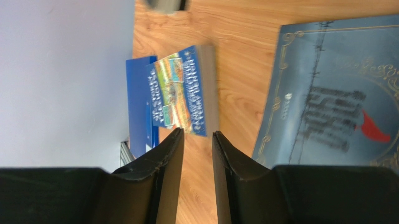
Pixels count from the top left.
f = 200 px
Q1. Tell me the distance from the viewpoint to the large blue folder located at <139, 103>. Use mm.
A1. Approximately 553 millimeters

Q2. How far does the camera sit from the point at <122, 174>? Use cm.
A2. Approximately 7.0 centimeters

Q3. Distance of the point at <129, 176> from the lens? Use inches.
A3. Approximately 2.5 inches

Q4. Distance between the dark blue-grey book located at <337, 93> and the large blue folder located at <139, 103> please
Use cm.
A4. Approximately 48.0 centimeters

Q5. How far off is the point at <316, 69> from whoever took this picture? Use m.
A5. Approximately 0.163 meters

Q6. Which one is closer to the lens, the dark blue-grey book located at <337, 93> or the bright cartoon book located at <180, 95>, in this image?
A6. The dark blue-grey book

